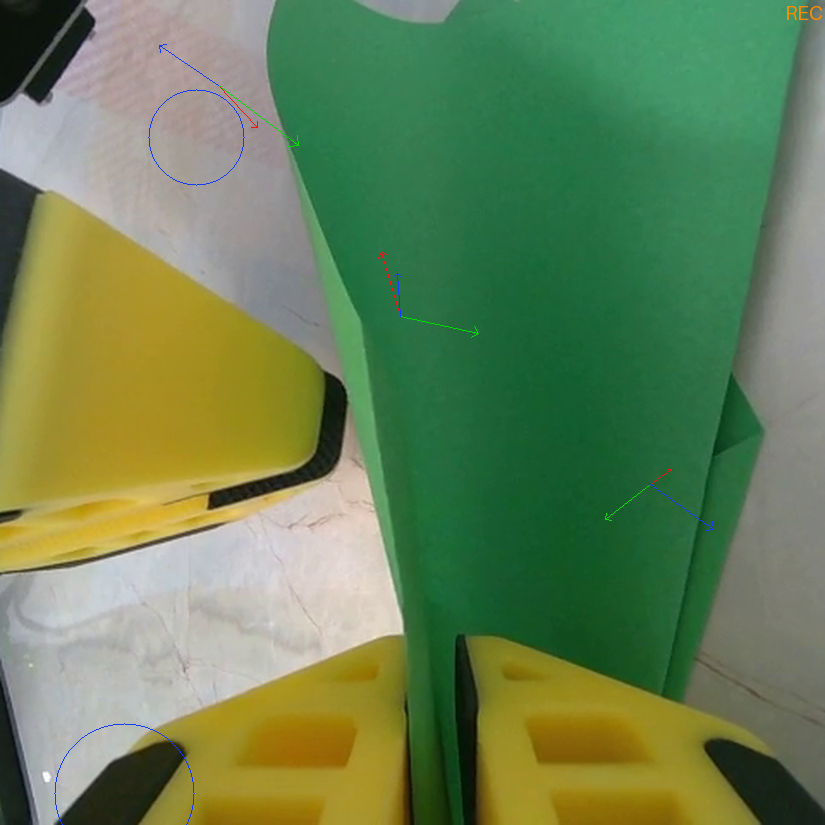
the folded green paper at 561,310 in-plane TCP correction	0.02 m to the right, then 0.04 m up
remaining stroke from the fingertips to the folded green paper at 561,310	0.03 m
